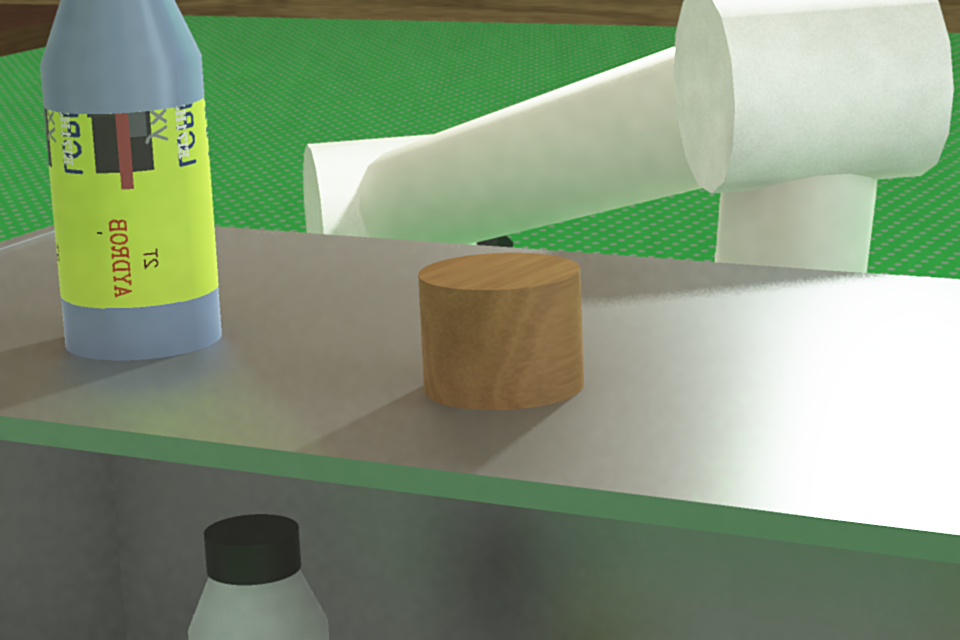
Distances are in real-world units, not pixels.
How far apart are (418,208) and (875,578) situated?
0.383m

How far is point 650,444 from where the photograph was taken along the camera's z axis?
1.814ft

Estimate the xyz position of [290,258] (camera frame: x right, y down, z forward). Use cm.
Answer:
(-6.3, -2.0, 76.7)

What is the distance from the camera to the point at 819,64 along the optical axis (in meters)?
0.757

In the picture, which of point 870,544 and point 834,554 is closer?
point 870,544

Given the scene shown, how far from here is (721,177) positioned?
774 mm

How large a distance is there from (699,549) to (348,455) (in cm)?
23.2

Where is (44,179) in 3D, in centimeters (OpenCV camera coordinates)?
(-55.9, -18.0, 297.3)

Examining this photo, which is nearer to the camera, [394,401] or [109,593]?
[394,401]

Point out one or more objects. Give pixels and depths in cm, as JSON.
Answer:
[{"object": "cylinder", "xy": [501, 330], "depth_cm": 58.1}]

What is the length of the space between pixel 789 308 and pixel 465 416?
0.439 ft

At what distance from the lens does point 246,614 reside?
28.38 inches

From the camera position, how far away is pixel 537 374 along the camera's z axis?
58.6cm

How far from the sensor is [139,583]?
87.4cm

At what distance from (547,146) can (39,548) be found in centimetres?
25.6

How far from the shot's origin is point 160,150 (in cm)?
63.7

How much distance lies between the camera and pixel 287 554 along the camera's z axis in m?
0.725
